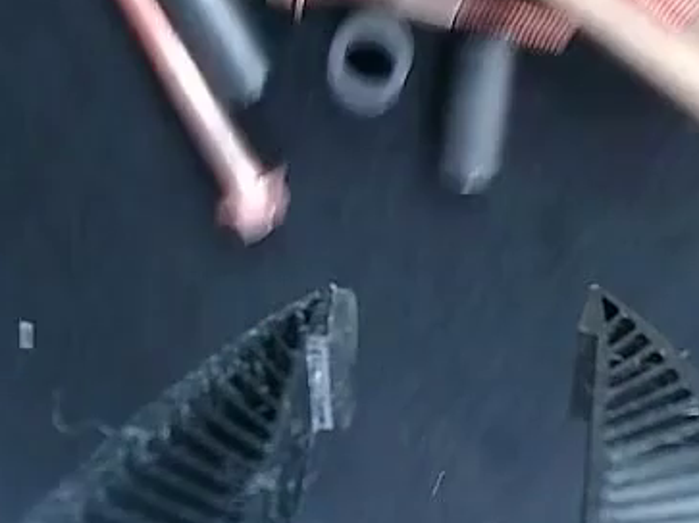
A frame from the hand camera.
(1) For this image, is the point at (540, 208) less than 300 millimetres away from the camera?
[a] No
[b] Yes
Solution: [b] Yes
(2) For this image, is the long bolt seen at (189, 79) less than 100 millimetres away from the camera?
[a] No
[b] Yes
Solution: [a] No
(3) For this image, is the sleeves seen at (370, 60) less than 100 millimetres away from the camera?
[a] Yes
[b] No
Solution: [b] No
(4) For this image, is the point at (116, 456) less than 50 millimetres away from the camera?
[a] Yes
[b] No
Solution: [b] No
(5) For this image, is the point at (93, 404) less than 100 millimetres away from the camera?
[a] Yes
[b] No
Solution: [b] No
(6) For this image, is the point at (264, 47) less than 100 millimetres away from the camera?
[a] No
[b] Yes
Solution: [a] No
